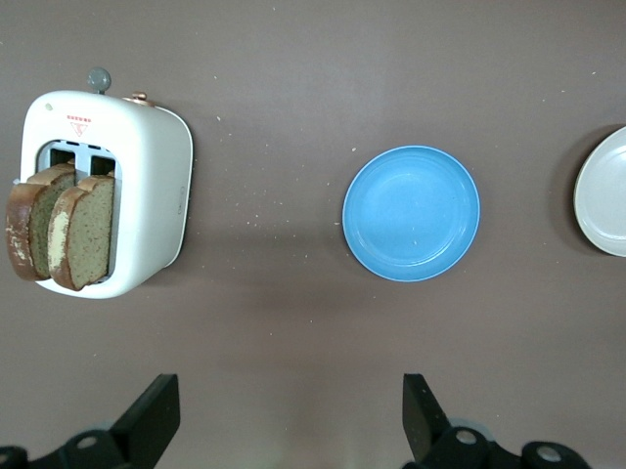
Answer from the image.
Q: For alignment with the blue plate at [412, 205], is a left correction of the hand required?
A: No.
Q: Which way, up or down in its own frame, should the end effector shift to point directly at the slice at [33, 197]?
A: Up.
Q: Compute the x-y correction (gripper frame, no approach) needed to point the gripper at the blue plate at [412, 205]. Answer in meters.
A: Right by 0.151 meters / up by 0.076 meters.
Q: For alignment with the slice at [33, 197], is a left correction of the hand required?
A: Yes.
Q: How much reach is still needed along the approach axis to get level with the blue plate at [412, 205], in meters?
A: 0.404 meters.
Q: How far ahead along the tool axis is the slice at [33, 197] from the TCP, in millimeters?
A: 179 millimeters.
